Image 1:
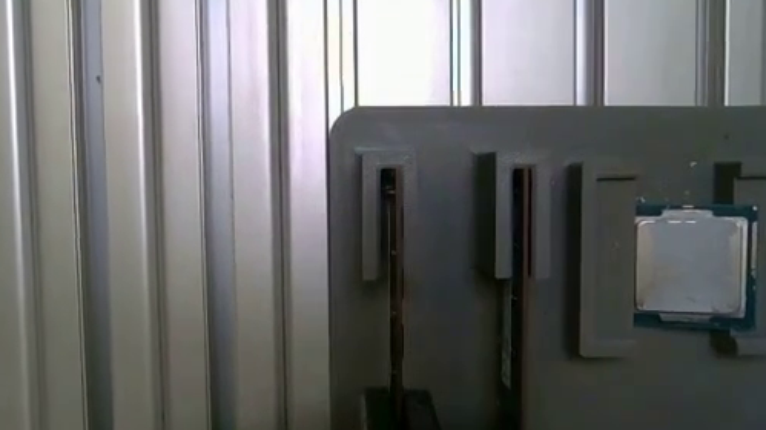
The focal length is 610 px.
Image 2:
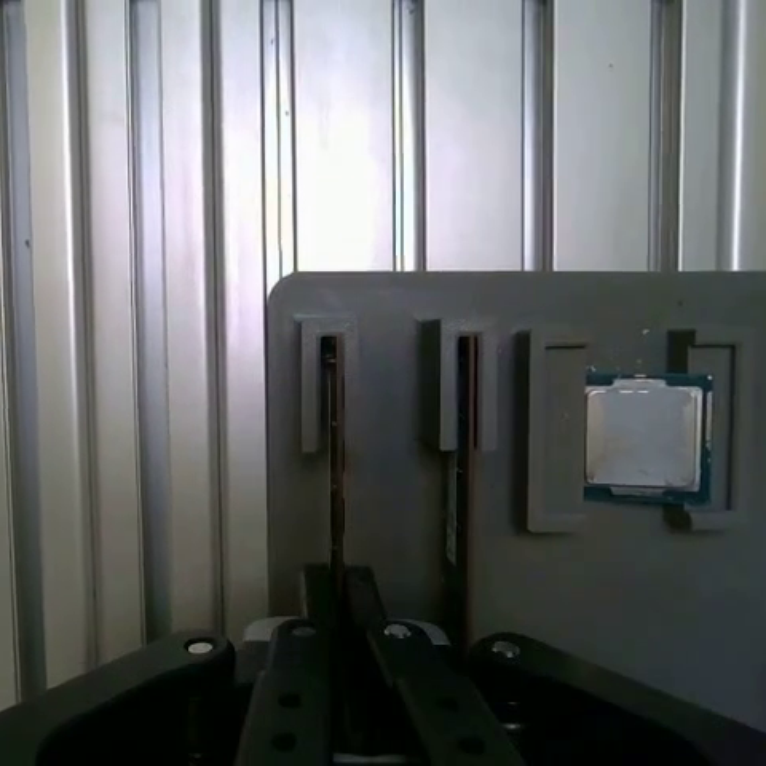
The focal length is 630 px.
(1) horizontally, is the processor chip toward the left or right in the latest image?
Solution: right
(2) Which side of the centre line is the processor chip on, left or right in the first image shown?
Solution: right
